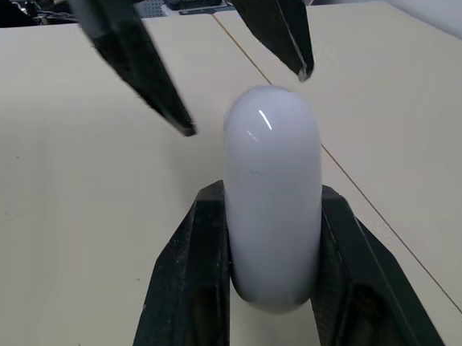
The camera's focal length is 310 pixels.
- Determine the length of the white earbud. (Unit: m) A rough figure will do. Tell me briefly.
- Along its longest axis, the white earbud measures 0.05 meters.
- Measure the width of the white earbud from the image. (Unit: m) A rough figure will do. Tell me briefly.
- The width across the white earbud works out to 0.02 meters.
